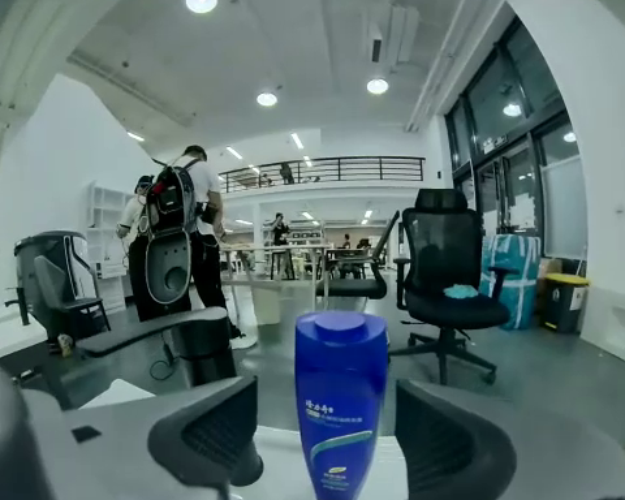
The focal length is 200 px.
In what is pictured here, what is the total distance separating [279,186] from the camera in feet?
18.733

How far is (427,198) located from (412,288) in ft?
2.023

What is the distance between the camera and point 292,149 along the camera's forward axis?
6.254m

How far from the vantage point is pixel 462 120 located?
3.534 meters

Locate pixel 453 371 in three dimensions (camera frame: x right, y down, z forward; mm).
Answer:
(815, 674, 825)

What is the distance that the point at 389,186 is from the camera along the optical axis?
17.080 feet

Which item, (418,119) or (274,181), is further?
(274,181)

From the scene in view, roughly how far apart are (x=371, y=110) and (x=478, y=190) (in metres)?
3.708

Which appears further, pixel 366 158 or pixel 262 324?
pixel 366 158

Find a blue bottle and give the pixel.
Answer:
(341, 397)

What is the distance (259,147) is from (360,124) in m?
3.286

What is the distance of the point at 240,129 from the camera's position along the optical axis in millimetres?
5822

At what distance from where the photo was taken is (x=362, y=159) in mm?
5494

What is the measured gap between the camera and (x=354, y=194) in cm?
547.1

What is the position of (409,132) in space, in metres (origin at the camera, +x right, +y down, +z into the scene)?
(2.843, -3.679, 5.282)

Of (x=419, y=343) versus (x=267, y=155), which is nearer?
(x=419, y=343)

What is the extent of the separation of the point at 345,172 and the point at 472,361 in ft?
18.847

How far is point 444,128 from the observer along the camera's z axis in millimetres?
4129
